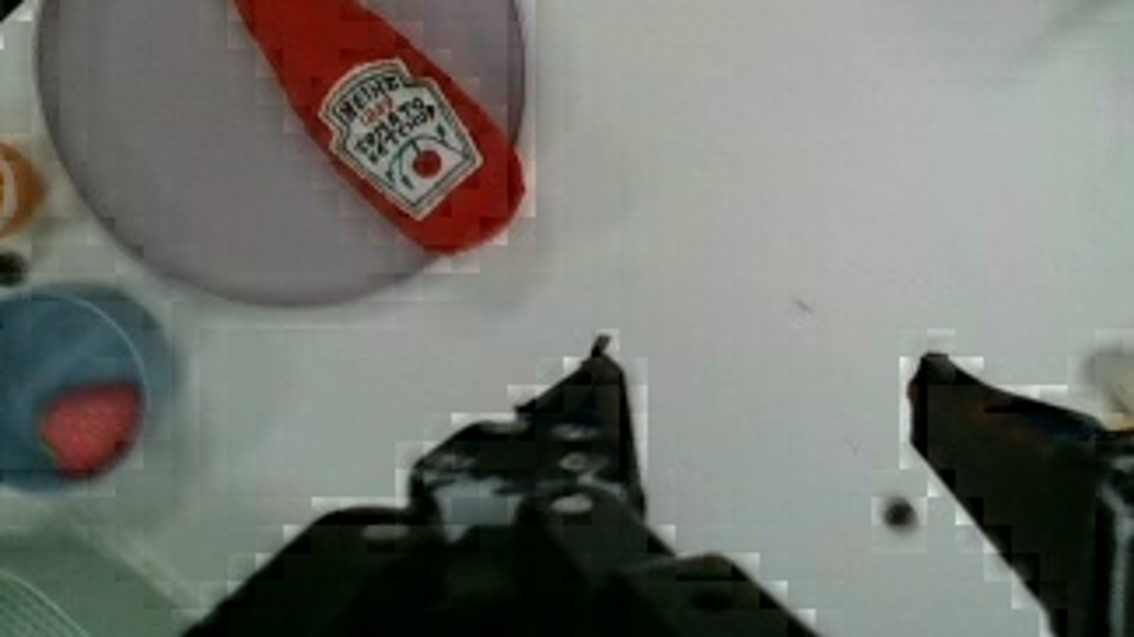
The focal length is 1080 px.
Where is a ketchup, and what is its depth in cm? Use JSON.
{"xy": [358, 113], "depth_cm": 49.5}
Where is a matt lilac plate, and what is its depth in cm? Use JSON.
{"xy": [159, 180], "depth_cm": 54.1}
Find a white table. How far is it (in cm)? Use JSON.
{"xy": [859, 148], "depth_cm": 56.5}
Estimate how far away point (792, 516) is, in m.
0.554
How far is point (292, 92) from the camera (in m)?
0.507
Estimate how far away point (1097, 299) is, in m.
0.561
